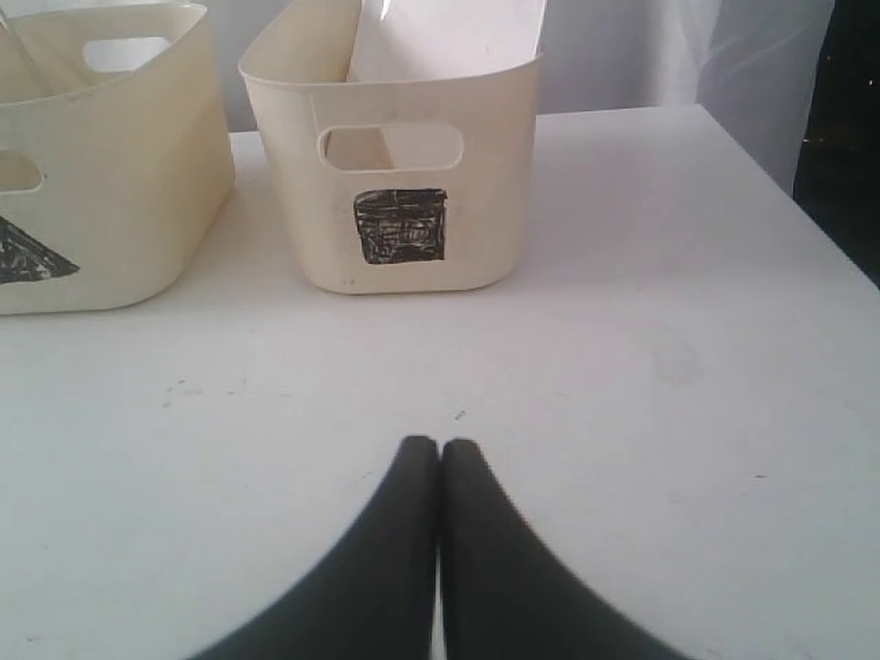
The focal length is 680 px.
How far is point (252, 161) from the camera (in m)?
0.666
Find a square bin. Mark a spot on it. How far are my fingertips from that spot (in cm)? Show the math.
Where the fingertips would meet: pixel (434, 480), depth ≈ 12.0 cm
Square bin: pixel (481, 206), depth ≈ 39.9 cm
Forward = object depth − fingertip depth = 39.9 − 12.0 = 27.9 cm
Right of the fingertips ≈ 2.6 cm
Down from the fingertips ≈ -8.7 cm
Straight-line distance = √(forward² + right² + down²) = √(27.9² + 2.6² + (-8.7)²) = 29.3 cm
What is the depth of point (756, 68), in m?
0.738
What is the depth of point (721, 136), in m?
0.625
